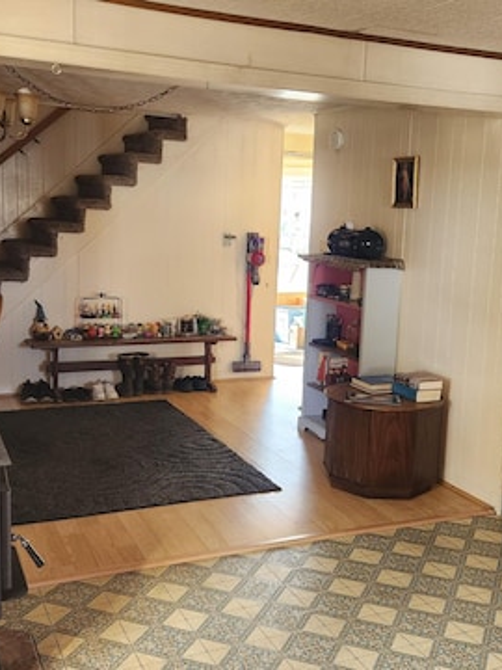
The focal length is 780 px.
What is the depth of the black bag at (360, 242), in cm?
506.2
